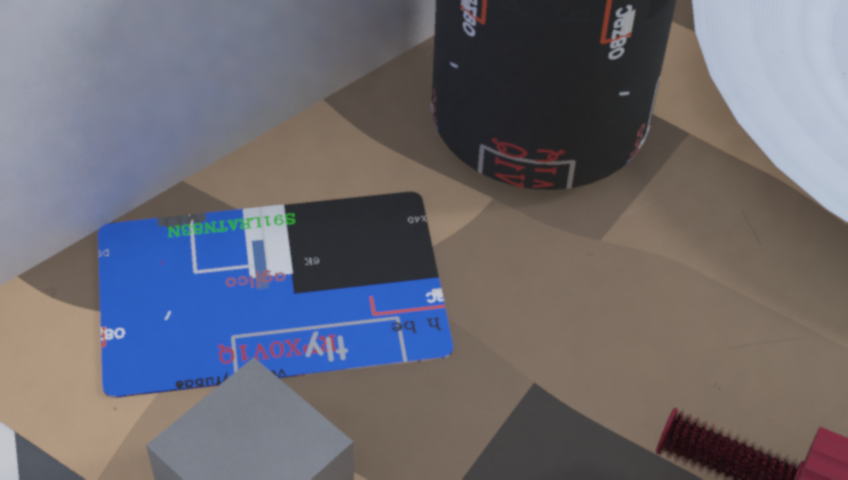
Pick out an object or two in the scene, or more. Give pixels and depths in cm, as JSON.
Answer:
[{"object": "card", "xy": [268, 293], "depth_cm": 37.2}]

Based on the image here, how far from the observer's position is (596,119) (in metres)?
0.370

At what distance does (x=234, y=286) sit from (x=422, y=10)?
10.3cm

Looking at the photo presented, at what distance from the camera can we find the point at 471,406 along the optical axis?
0.354 meters

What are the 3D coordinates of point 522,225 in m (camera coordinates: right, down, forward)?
(0.026, -0.004, 0.389)

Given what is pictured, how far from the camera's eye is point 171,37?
1.170 feet

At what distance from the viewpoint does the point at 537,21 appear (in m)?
0.342

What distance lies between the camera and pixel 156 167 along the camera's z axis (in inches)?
15.14

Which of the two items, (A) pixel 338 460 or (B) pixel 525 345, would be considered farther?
(B) pixel 525 345

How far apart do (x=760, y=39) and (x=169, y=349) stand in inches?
7.41

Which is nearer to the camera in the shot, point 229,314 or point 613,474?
point 613,474

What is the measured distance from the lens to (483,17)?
13.77 inches

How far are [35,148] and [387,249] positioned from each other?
93 mm

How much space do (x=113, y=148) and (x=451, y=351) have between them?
9.9 centimetres

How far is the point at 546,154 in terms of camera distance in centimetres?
37.8

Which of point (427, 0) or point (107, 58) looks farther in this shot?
point (427, 0)

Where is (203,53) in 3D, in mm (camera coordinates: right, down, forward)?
(-56, -47, 368)

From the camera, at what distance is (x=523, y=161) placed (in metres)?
0.381
